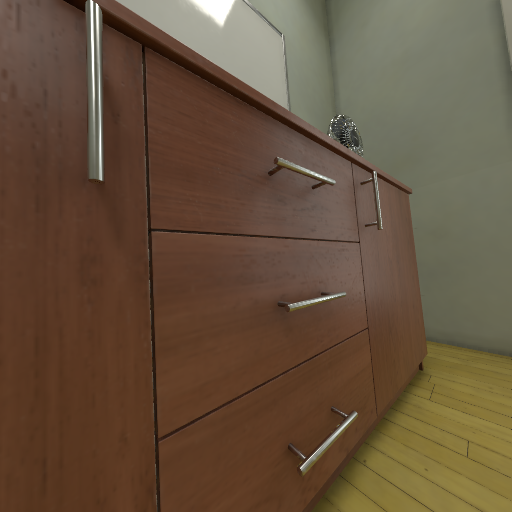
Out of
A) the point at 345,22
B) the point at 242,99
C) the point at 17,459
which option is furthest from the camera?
the point at 345,22

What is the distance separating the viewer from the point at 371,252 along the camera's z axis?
591mm

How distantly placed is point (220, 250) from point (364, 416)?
551 mm

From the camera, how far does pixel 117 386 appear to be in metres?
0.198

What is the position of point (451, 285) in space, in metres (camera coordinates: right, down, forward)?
(1.061, 0.160, 1.059)

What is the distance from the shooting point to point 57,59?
0.634ft

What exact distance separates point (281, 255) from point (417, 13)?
1879 millimetres

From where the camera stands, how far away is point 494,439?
51.2cm

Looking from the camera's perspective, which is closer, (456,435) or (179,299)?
(179,299)

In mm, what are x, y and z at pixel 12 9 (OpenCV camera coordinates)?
(-221, -224, 177)

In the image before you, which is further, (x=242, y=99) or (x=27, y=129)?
(x=242, y=99)

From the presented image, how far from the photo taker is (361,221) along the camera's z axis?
0.569 m

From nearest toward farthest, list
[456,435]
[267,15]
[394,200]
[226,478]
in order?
[226,478] < [456,435] < [394,200] < [267,15]

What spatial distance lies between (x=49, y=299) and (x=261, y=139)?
364mm

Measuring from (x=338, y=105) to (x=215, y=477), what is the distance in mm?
2096

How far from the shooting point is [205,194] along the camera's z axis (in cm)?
27.7

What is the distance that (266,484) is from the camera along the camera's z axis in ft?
0.964

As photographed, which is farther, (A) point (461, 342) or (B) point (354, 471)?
(A) point (461, 342)

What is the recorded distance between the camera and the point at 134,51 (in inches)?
9.33

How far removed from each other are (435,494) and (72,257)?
0.763m

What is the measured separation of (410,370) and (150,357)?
0.876 m

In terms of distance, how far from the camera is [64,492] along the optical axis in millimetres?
170

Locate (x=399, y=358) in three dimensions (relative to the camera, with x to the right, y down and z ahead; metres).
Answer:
(0.476, 0.340, 0.648)
